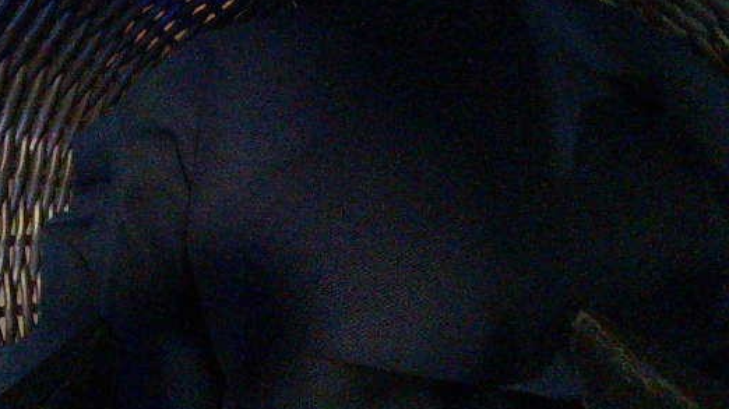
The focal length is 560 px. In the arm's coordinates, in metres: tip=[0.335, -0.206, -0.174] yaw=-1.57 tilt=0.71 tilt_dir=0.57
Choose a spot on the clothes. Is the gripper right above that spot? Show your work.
Clothes: pixel (367, 236)
Where the gripper would land: (370, 308)
Error right in the picture ≈ -0.001 m
Error up in the picture ≈ 0.016 m
Picture right, in the arm's axes = (cos(yaw), sin(yaw)) = (cos(-1.57), sin(-1.57)) = (0.001, -1.000)
Picture up, in the arm's axes = (-sin(yaw), cos(yaw)) = (1.000, 0.001)
Move = error right · picture right + error up · picture up = -0.001 · (0.001, -1.000) + 0.016 · (1.000, 0.001) = (0.016, 0.001) m
New position = tip + move = (0.335, -0.206) + (0.016, 0.001) = (0.351, -0.205) m
Length of the move = √(0.016² + 0.001²) = 0.016 m
Lined up (within 0.02 m)? 0.016 < 0.02, so yes
